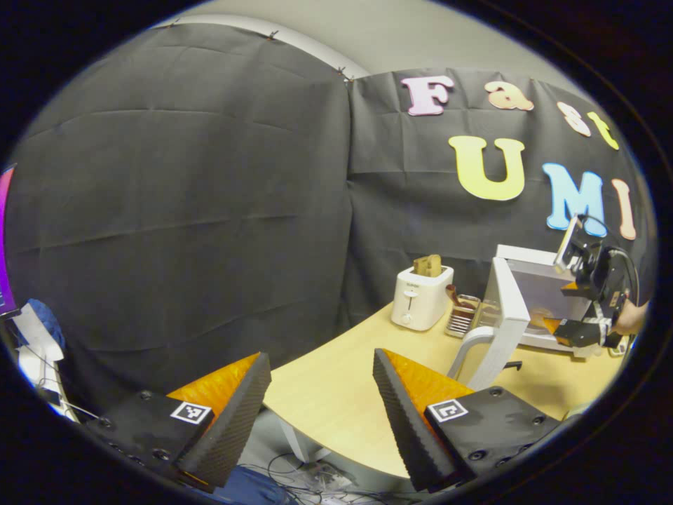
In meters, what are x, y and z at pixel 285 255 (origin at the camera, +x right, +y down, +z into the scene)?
(-0.187, 0.013, 0.808)

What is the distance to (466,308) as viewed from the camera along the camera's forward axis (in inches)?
21.12

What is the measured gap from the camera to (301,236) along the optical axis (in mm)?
856

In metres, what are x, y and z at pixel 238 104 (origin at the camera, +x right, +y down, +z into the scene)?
(-0.324, -0.585, 0.552)

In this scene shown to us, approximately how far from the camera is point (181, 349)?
0.512m

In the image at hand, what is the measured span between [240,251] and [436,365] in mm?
667

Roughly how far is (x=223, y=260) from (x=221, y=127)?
0.491 metres

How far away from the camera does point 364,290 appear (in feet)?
3.775

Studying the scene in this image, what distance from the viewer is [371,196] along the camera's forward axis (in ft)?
3.434

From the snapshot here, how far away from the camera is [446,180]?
84.3 centimetres

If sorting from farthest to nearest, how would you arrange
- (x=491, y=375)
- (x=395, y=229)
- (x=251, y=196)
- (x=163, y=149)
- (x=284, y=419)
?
(x=395, y=229) > (x=251, y=196) > (x=163, y=149) > (x=284, y=419) > (x=491, y=375)

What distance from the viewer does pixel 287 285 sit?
2.722 ft

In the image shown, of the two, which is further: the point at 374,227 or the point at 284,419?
the point at 374,227

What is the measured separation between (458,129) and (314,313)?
3.870ft

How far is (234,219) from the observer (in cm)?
63.7

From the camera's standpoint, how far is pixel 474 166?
0.770 m

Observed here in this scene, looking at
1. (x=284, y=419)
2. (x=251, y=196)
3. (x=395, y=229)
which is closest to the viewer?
(x=284, y=419)

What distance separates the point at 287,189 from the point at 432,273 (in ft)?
1.945

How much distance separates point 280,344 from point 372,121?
1.281 meters

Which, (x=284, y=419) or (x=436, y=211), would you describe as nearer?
(x=284, y=419)

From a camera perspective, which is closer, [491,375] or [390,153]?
[491,375]

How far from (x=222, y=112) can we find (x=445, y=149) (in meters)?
0.909

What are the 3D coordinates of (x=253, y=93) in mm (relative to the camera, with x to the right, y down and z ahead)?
(-291, -666, 578)
